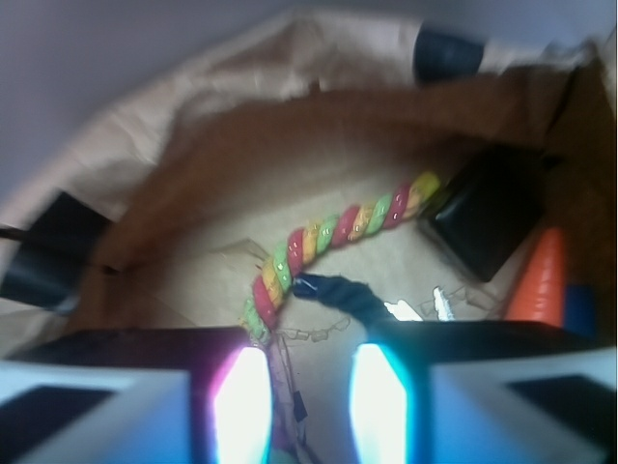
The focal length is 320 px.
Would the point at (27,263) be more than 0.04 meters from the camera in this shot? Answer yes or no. yes
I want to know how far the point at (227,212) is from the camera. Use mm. about 195 millimeters
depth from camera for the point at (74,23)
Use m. about 0.246 meters
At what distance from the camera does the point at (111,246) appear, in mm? about 170 millimeters
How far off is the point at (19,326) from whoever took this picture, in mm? about 95 millimeters
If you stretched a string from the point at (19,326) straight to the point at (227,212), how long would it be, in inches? about 4.7 inches
